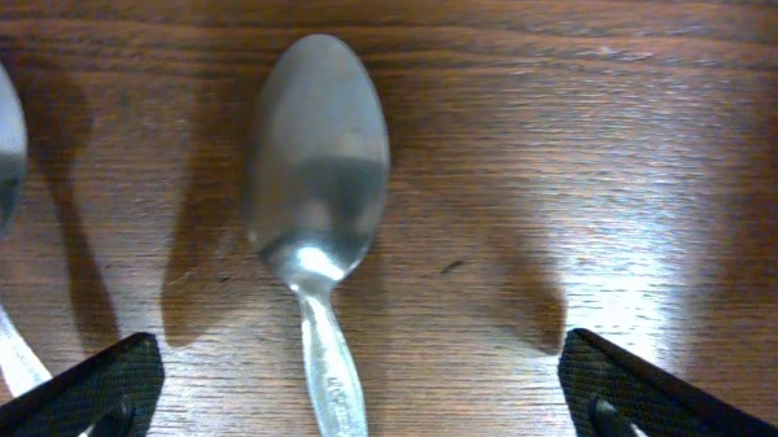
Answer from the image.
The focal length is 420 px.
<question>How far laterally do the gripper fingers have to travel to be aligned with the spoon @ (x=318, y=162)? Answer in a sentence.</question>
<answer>The lateral offset of the spoon @ (x=318, y=162) from the gripper fingertips is 0.7cm to the left.</answer>
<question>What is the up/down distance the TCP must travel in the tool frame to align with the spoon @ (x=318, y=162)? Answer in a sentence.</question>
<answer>On the wrist cam picture, the spoon @ (x=318, y=162) is away from where the fingers aim, vertically, by 4.6cm up.</answer>
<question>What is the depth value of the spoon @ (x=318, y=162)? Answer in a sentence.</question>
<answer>From the lens, the spoon @ (x=318, y=162) is about 7.4cm away.</answer>
